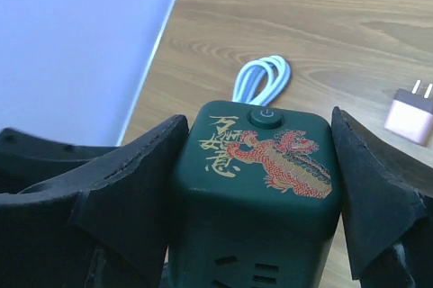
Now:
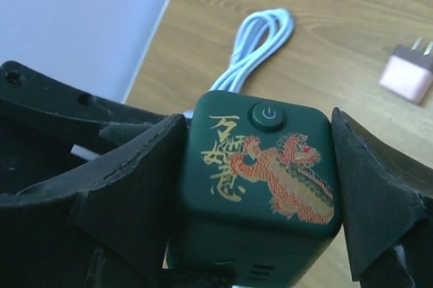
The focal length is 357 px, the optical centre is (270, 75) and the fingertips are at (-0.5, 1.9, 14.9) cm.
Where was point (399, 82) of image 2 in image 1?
[404, 126]
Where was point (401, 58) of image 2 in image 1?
[404, 102]
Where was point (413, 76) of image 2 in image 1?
[418, 119]
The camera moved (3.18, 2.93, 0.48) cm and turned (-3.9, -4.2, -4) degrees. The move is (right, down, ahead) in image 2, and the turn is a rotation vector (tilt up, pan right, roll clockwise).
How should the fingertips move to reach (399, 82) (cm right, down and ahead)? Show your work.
Match in image 1: (404, 126)
Lens distortion: small
With the camera's turn undone = (404, 126) rotated by (3.9, 4.2, 4) degrees = (430, 113)
Shift in x = 430 - 399 = 31 px
Pixels from centre = 430 - 270 = 160 px
Depth = (focal length * move right - pixels from centre * move ahead) / shift = (357 * 3.18 - 160 * 0.48) / 31 = (1135.26 - 76.8) / 31 = 1058.46 / 31 = 34.1 cm
Right of the camera = (x - centre x) * depth / focal length = (399 - 270) * 34.1 / 357 = 12.3 cm
Down from the camera = (y - centre y) * depth / focal length = (82 - 75) * 34.1 / 357 = 0.7 cm
Offset = (right, down, depth) - fingertips = (12.3, 0.7, 34.1) - (-0.5, 1.9, 14.9) = (12.8, -1.2, 19.2) cm
Would closing now pinch that exact spot? no
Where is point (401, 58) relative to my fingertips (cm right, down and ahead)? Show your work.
Match in image 1: (404, 102)
Lens distortion: small
With the camera's turn undone = (404, 102) rotated by (3.9, 4.2, 4) degrees = (433, 89)
Shift in x = 433 - 401 = 32 px
Pixels from centre = 433 - 270 = 163 px
Depth = (focal length * move right - pixels from centre * move ahead) / shift = (357 * 3.18 - 163 * 0.48) / 32 = (1135.26 - 78.24) / 32 = 1057.02 / 32 = 33.0 cm
Right of the camera = (x - centre x) * depth / focal length = (401 - 270) * 33.0 / 357 = 12.1 cm
Down from the camera = (y - centre y) * depth / focal length = (58 - 75) * 33.0 / 357 = -1.6 cm
Offset = (right, down, depth) - fingertips = (12.1, -1.6, 33.0) - (-0.5, 1.9, 14.9) = (12.6, -3.5, 18.1) cm
Would closing now pinch that exact spot? no
